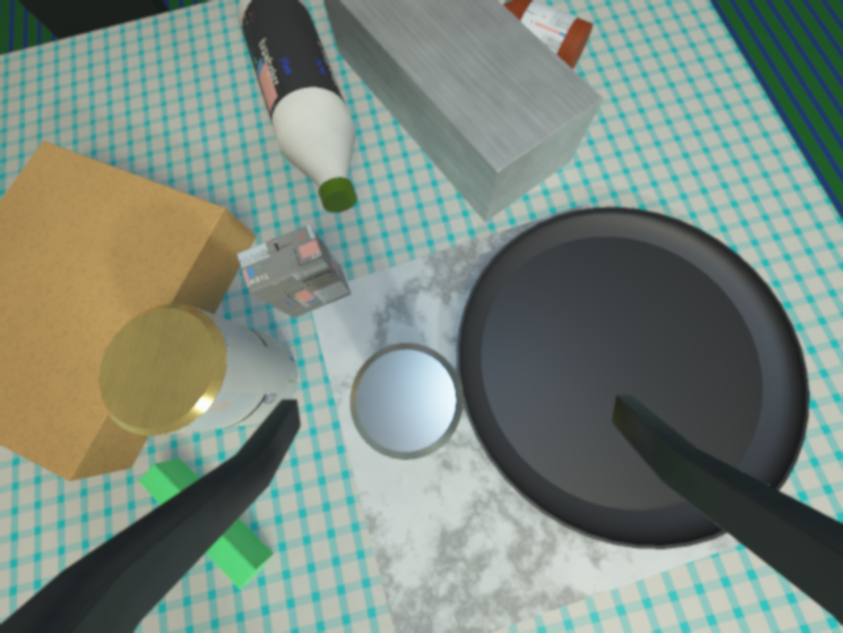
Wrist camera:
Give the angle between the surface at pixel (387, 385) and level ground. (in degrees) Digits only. 0
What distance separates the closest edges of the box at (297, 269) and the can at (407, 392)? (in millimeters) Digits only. 83
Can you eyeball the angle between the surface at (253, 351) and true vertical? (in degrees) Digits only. 0
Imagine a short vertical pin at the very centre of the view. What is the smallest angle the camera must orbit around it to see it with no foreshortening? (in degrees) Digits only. 76
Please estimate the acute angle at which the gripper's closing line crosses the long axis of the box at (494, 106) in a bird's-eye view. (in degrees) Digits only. 55
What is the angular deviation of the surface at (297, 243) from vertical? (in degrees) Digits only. 90
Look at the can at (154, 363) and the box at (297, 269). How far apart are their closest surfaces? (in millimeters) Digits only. 22
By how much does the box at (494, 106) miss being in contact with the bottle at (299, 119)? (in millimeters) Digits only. 15
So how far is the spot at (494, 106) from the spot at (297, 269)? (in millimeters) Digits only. 188
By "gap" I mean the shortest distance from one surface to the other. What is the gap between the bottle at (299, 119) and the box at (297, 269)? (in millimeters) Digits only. 38
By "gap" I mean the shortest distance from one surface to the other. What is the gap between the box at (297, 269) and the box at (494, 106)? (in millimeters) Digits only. 129
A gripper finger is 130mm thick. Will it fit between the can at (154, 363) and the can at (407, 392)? No.
